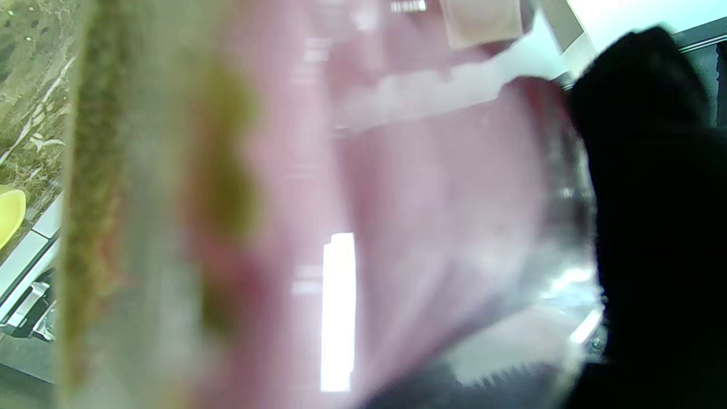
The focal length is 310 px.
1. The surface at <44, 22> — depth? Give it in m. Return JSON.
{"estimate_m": 0.198}
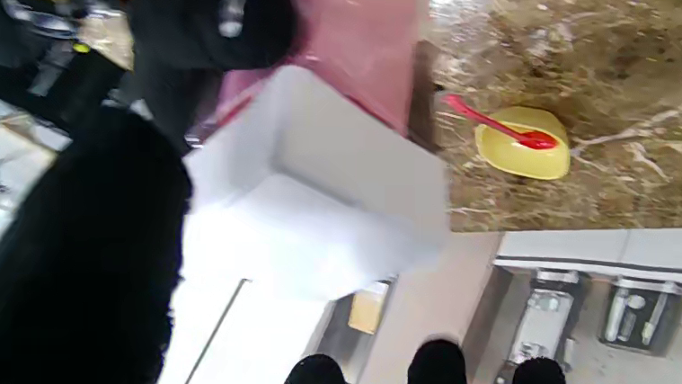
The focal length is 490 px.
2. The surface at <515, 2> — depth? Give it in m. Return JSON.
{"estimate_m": 0.378}
